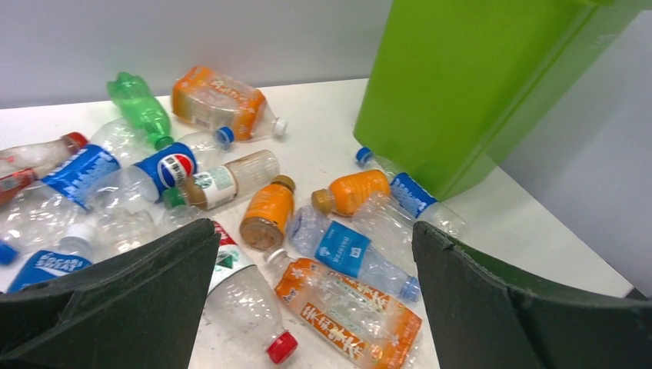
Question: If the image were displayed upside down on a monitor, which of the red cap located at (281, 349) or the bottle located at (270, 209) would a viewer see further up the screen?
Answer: the red cap

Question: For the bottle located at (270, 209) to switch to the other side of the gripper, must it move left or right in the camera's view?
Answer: right

